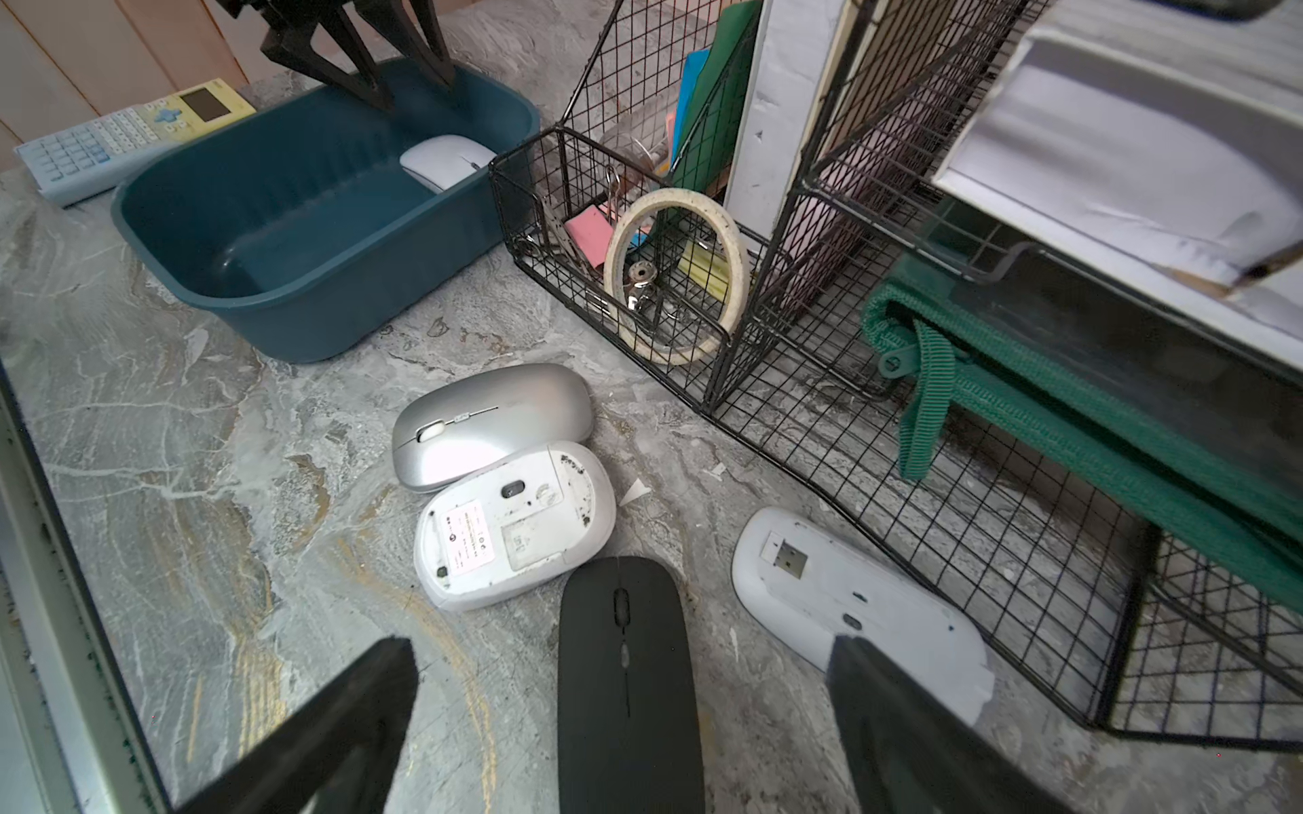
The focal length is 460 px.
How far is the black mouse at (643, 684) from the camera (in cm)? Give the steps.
Physical span ≈ 5.7 cm
Endpoints: (557, 686), (693, 684)
Span in the image = sqrt((693 - 557)^2 + (686 - 684)^2) = 136 px
Distance from the camera = focal length * physical span / span in the image = 460 * 5.7 / 136 = 19.3 cm
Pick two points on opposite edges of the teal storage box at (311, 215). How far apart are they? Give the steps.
Physical span ≈ 26.4 cm
Endpoints: (182, 301), (507, 86)
Span in the image = sqrt((507 - 182)^2 + (301 - 86)^2) = 390 px
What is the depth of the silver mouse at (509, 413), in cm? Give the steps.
Physical span ≈ 11.2 cm
Endpoints: (392, 454), (587, 387)
Span in the image = sqrt((587 - 392)^2 + (454 - 387)^2) = 206 px
Distance from the camera = focal length * physical span / span in the image = 460 * 11.2 / 206 = 25.0 cm
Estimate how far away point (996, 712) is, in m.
0.21
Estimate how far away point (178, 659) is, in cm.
21.0
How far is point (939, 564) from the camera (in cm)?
23.9
